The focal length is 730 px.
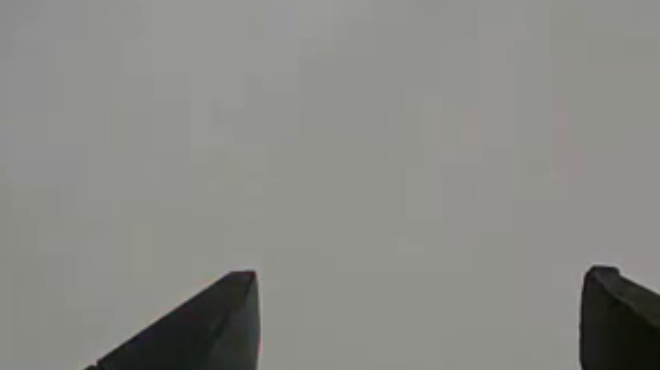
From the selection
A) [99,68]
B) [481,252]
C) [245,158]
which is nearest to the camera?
[481,252]

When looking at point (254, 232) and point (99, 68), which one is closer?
point (254, 232)

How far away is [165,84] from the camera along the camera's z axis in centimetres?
29.7

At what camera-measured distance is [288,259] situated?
0.247 m

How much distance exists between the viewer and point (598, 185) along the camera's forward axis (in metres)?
0.233

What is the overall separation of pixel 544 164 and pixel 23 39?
234 millimetres

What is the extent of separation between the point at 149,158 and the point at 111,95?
1.52 inches

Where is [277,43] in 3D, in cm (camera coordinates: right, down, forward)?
(-2.1, -5.7, 29.3)

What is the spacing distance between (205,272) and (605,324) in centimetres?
17.7

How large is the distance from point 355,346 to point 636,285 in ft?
0.459

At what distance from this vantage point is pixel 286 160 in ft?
0.873

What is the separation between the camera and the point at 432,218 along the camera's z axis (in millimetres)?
241

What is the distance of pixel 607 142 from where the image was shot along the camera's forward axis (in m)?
0.239

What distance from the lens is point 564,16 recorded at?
26.6 centimetres

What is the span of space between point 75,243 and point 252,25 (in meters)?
0.110

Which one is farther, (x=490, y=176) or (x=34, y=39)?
(x=34, y=39)

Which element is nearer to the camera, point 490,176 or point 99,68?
point 490,176

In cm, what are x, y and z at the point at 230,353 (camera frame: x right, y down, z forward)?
(-1.2, 2.0, 8.8)

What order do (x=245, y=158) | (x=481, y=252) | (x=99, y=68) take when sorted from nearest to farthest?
(x=481, y=252), (x=245, y=158), (x=99, y=68)

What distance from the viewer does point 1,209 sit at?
0.941 feet

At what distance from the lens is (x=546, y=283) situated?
222mm

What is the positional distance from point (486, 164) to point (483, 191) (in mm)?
10

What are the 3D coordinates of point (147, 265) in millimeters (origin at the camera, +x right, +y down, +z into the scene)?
(-64, 28, 259)
